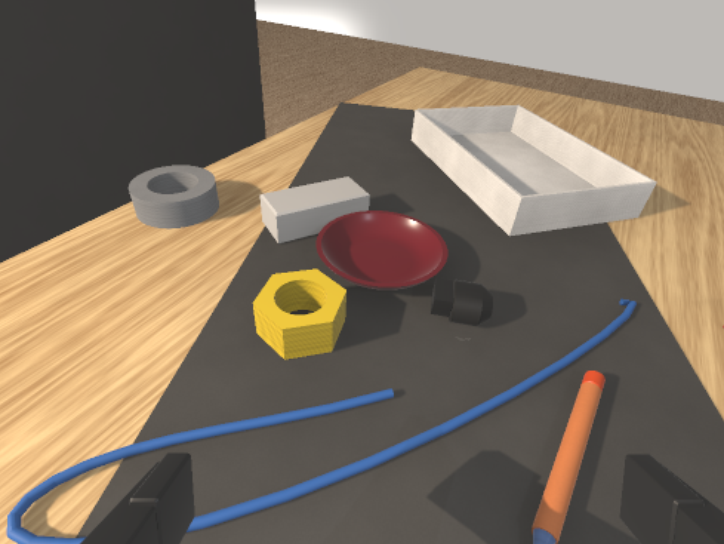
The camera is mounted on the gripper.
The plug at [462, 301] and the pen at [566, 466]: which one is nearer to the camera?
the pen
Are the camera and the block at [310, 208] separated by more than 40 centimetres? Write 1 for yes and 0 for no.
0
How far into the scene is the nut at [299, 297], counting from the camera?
21.8 centimetres
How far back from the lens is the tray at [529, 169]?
37.2 centimetres
